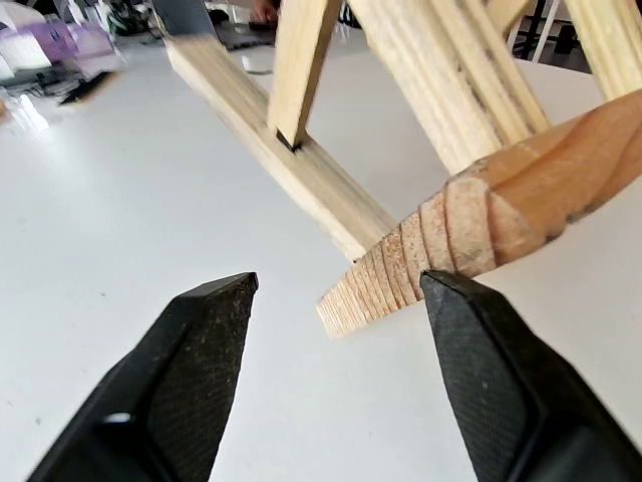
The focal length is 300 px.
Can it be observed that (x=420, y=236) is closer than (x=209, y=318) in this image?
No

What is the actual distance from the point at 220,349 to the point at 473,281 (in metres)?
0.068

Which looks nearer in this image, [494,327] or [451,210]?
[494,327]

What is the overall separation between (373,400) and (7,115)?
2.314 feet

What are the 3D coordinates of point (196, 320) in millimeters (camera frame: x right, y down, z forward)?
(-28, 13, 64)

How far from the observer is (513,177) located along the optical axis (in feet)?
0.250

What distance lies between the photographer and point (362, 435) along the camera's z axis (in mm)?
149

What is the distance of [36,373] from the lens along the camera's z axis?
0.175m

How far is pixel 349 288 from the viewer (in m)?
0.154

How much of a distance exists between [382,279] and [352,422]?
7.7cm

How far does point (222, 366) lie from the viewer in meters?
0.077

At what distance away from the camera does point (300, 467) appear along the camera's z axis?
5.47 inches

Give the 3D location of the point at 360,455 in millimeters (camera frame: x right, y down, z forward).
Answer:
(15, 91, 143)

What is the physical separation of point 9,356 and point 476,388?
25.6 centimetres

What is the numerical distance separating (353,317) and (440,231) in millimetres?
79

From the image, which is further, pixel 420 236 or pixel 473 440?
pixel 420 236

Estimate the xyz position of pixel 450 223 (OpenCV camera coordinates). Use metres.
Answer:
(0.036, -0.011, 0.090)

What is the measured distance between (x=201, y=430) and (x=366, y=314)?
0.096m

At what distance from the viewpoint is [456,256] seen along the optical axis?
9.3 centimetres

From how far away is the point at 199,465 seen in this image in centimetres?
6.5

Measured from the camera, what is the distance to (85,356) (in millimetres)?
183
